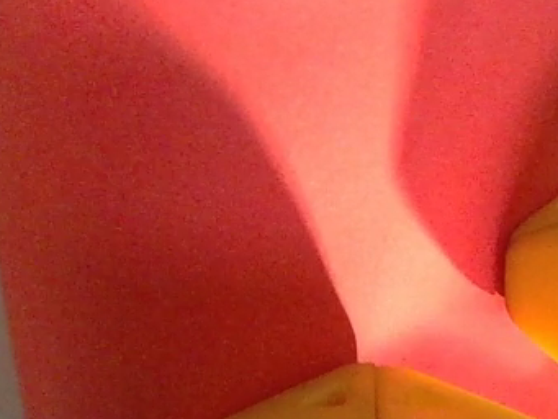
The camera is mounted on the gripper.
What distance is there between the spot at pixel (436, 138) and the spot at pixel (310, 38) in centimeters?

2.6

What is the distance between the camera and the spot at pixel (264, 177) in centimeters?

8.6

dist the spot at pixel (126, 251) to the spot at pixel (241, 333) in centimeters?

1.9

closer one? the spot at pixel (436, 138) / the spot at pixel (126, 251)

spot at pixel (126, 251)

